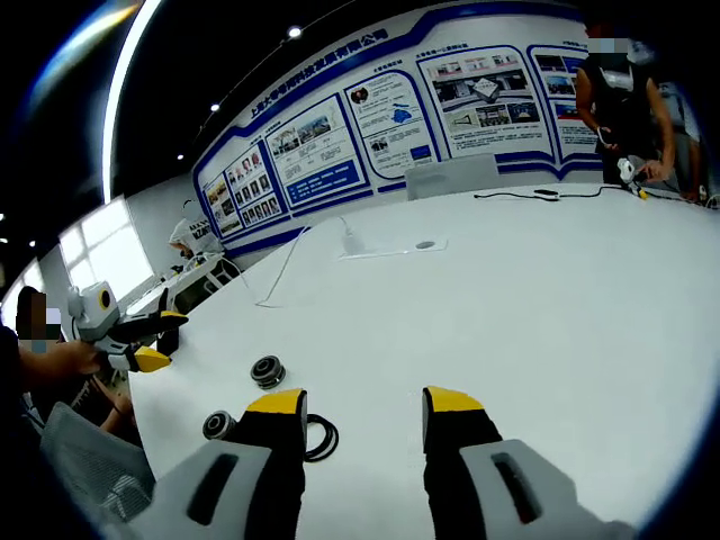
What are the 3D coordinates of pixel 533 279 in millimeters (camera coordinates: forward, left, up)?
(261, -226, 0)

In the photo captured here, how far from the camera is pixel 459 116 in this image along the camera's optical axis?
4.965ft

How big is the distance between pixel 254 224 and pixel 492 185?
10.461 ft

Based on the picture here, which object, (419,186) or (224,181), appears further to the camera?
(224,181)

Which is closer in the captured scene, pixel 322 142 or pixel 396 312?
pixel 396 312

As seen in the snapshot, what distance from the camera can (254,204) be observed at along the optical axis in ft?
9.710

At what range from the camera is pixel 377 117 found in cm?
179.9

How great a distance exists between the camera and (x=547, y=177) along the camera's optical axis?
143.5 centimetres

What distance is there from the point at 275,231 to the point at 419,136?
7.303 ft

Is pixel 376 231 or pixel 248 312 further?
pixel 376 231

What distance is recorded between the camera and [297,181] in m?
2.517

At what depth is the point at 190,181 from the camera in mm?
3262

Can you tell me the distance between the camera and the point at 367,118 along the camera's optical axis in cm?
183.7

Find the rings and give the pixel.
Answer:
(321,437)

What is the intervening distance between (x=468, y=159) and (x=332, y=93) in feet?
5.811

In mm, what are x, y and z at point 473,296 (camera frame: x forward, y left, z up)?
(281, -138, -22)

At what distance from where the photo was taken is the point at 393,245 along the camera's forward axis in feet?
1.784

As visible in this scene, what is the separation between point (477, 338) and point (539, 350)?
0.221 ft
